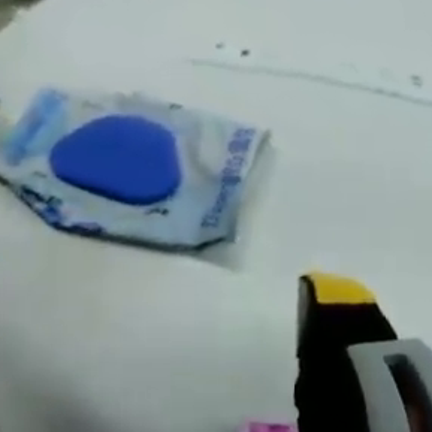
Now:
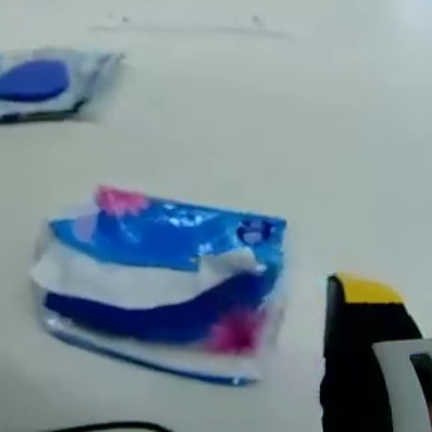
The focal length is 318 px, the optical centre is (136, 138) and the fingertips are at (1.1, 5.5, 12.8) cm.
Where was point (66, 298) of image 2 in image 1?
out of view
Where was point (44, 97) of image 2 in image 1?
[142, 202]
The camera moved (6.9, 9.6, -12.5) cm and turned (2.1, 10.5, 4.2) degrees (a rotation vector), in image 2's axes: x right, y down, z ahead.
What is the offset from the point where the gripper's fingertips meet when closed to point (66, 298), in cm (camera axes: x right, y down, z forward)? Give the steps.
In image 1: out of view, so can't triangulate
Estimated depth ~ 15.6 cm
Right of the camera ~ -3.8 cm
Down from the camera ~ 8.8 cm
Offset = (right, down, depth) - fingertips = (-3.8, 8.8, 15.6) - (1.1, 5.5, 12.8) = (-4.9, 3.3, 2.8) cm
Between the fingers? no
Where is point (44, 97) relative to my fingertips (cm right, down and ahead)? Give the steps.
In image 1: (142, 202)
Lens distortion: small
Without the rotation = (142, 202) rotated by (-2.1, -10.5, -4.2) degrees = (88, 217)
Parallax in y = 217 - 97 = 120 px
Pixels from centre = 217 - 138 = 79 px
Depth = (focal length * move down - pixels from centre * move ahead) / parallax = (318 * 9.6 - 79 * (-12.5)) / 120 = (3052.8 - (-987.5)) / 120 = 4040.3 / 120 = 33.7 cm
Right of the camera ~ -10.2 cm
Down from the camera ~ -4.5 cm
Offset = (right, down, depth) - fingertips = (-10.2, -4.5, 33.7) - (1.1, 5.5, 12.8) = (-11.3, -10.0, 20.9) cm
Between the fingers? no
